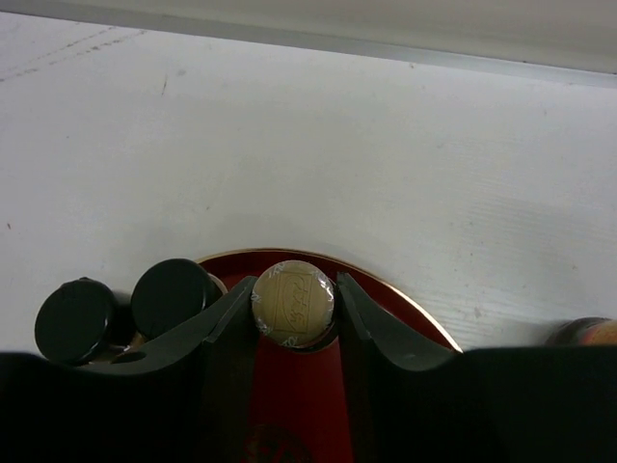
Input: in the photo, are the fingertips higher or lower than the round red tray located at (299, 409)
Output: Higher.
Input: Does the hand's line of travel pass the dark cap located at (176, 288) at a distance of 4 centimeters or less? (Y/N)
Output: N.
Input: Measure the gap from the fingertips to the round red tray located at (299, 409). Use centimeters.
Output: 14.3
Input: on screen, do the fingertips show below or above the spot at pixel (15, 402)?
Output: Above.
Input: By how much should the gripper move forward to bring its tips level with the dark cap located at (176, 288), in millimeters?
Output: 14
